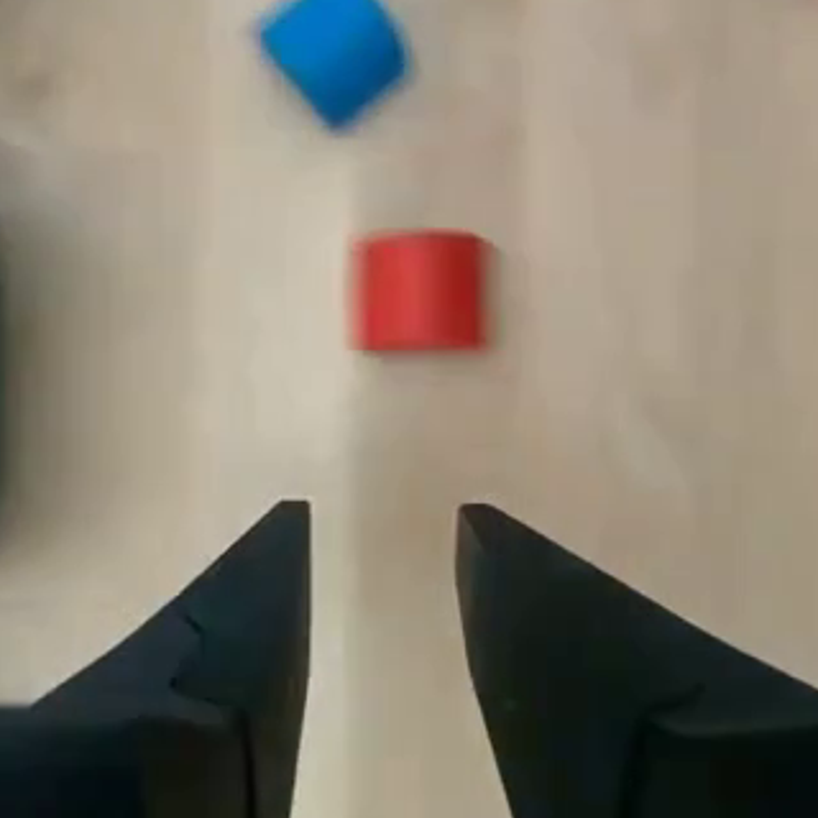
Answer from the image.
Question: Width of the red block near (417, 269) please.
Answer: About 1.3 inches, judging by the image.

